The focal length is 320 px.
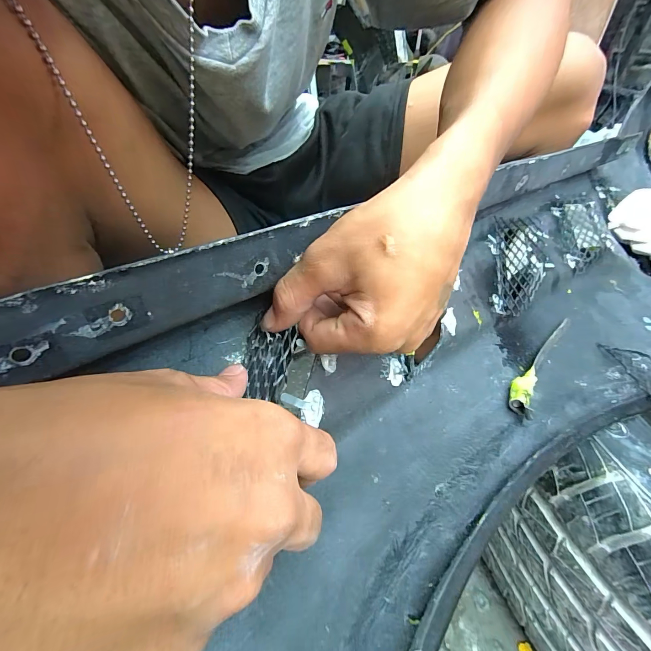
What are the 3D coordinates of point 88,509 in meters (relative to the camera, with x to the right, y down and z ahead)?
(-0.056, 0.044, 0.077)

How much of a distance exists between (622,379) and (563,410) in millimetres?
78

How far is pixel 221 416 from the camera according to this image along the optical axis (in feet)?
0.35

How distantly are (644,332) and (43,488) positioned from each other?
474mm

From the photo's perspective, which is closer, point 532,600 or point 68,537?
point 68,537

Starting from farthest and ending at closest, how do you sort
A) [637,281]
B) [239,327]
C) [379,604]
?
[637,281]
[239,327]
[379,604]

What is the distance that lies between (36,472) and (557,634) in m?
0.40

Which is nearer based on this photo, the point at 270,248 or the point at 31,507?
the point at 31,507

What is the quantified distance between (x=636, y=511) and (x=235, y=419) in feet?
0.92

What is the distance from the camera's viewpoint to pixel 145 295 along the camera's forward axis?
0.15 m

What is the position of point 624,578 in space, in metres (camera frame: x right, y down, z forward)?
(0.202, 0.171, 0.220)

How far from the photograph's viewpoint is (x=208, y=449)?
97 mm

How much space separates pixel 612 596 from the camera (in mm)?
229

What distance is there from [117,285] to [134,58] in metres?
0.13

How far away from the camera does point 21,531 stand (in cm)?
7.0

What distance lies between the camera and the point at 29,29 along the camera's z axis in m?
0.11

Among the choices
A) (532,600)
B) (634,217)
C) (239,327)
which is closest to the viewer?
(239,327)

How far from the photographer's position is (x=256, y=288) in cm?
19.3

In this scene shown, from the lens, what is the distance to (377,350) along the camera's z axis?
167 millimetres

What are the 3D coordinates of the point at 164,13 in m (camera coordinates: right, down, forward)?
(-0.072, -0.141, 0.146)

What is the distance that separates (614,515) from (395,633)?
0.602ft

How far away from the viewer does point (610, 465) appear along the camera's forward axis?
0.24 m
